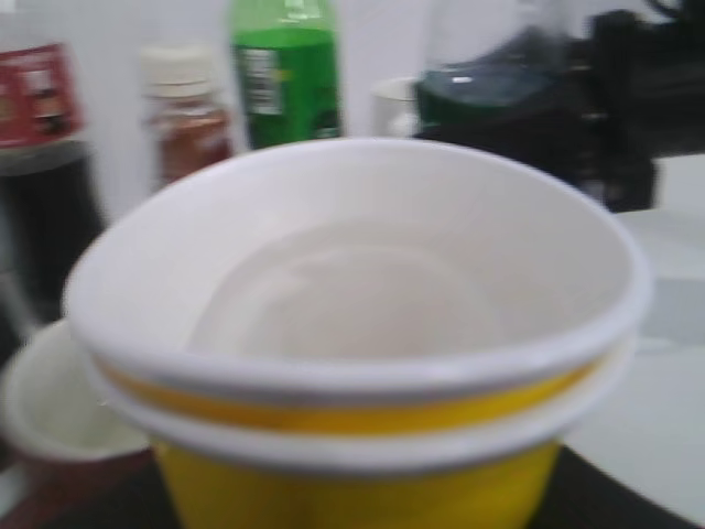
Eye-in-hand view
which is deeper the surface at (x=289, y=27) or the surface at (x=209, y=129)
the surface at (x=289, y=27)
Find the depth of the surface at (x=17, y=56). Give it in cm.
approx. 25.1 cm
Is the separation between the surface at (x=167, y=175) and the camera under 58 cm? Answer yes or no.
yes
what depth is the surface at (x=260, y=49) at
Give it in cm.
approx. 27.5 cm
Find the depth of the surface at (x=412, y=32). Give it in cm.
approx. 54.9 cm
